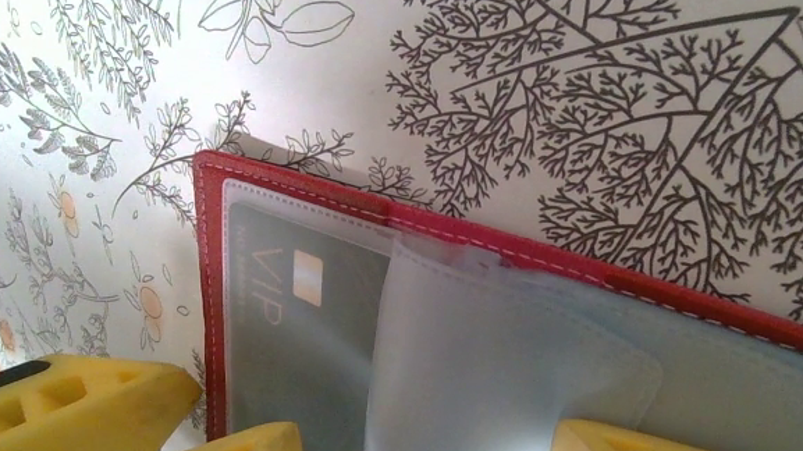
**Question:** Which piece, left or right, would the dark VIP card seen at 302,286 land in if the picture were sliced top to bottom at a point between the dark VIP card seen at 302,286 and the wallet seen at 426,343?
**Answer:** left

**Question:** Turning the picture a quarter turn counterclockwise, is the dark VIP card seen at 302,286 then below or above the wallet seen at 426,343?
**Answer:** below

